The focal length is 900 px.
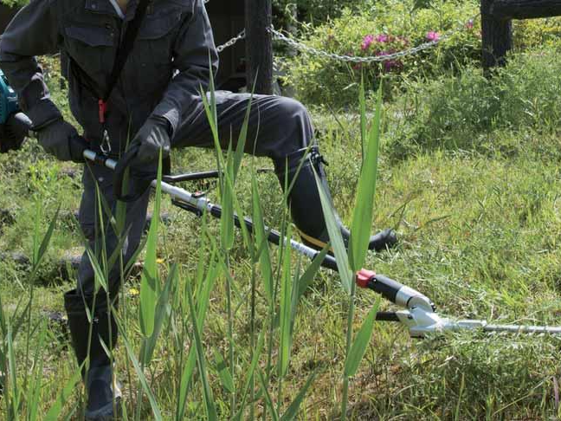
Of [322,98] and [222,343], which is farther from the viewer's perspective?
[322,98]

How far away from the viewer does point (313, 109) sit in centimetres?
817

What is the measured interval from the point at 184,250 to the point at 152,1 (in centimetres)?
192

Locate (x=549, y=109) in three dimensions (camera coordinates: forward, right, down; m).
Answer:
(6.21, 1.86, -0.70)

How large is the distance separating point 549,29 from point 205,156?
508 centimetres

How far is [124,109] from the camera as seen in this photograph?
11.7 feet

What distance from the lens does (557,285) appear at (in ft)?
12.3

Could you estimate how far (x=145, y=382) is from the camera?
1.47 m

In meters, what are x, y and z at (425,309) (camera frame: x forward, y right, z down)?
(2.98, 0.48, 0.33)

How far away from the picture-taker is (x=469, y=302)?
3.47 metres

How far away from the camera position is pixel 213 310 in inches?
167

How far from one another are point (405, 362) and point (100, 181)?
134cm

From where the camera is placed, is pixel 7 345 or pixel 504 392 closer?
pixel 7 345

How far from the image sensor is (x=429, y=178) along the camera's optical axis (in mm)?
5465

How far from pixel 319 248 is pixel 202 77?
843 mm

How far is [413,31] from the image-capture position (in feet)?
31.8

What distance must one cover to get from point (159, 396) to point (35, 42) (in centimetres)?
146

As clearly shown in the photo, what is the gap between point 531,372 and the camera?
2944 millimetres

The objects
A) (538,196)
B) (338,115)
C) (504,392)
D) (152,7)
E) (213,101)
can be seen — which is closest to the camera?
(213,101)

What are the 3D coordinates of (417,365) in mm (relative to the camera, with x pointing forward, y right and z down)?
(3150, 480, 541)

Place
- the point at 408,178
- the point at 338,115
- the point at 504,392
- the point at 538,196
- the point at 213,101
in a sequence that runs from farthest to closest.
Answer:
the point at 338,115
the point at 408,178
the point at 538,196
the point at 504,392
the point at 213,101

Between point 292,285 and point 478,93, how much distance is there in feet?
17.6

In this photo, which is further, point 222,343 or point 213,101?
point 222,343
